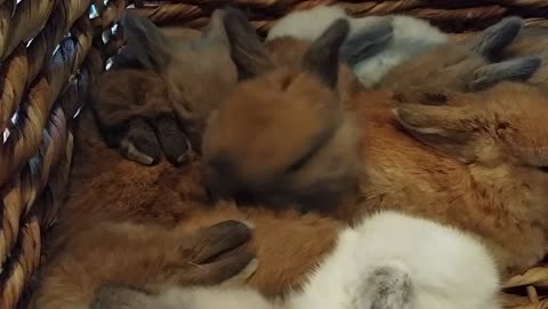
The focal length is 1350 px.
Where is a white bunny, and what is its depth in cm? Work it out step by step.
Pixel: (373, 58)
Opposite edges: (275, 24), (444, 42)
Size in the image = √((444 − 275)² + (42 − 24)²) = 170 px
True size ≈ 8.0 cm
Depth = focal length × true size / size in the image = 1350 × 8.0 / 170 = 63.5 cm
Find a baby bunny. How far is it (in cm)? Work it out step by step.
Pixel: (284, 116)
Opposite edges: (273, 42), (277, 203)
Size in the image = √((277 − 273)² + (203 − 42)²) = 161 px
True size ≈ 6.1 cm
Depth = focal length × true size / size in the image = 1350 × 6.1 / 161 = 51.1 cm
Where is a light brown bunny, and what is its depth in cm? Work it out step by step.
Pixel: (462, 65)
Opposite edges: (378, 87), (538, 54)
Size in the image = √((538 − 378)² + (87 − 54)²) = 163 px
True size ≈ 7.1 cm
Depth = focal length × true size / size in the image = 1350 × 7.1 / 163 = 58.8 cm
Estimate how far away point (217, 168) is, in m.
0.513
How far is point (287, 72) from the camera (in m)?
0.526
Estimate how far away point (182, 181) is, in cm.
54.1
